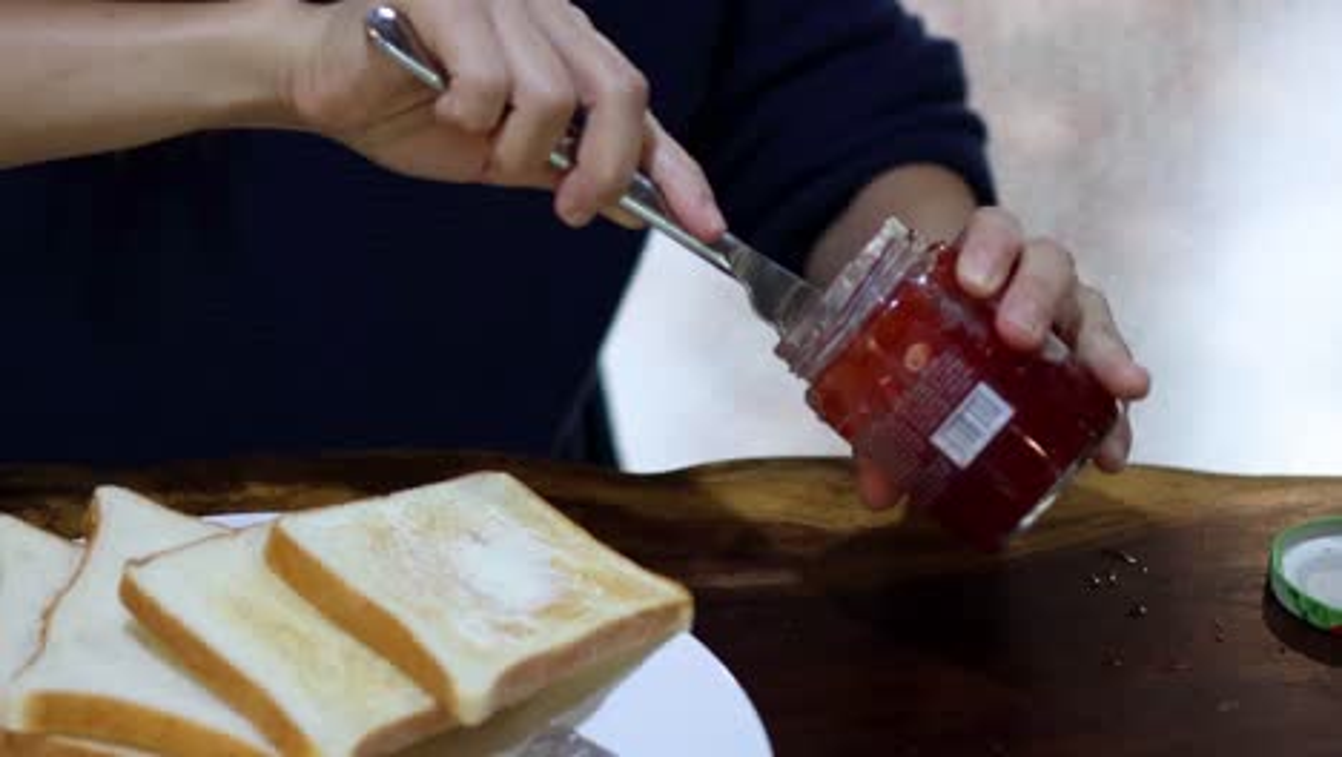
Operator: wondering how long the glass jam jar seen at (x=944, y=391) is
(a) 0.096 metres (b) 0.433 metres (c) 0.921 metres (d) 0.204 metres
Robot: a
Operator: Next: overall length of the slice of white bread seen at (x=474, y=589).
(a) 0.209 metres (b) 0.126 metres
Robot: b
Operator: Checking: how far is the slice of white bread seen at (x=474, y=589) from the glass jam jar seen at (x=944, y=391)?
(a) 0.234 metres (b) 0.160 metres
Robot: b
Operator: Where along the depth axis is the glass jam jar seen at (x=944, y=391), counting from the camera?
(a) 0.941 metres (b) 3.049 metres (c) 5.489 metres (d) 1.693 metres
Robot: a
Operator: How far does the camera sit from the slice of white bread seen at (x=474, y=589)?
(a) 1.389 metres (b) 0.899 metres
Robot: b
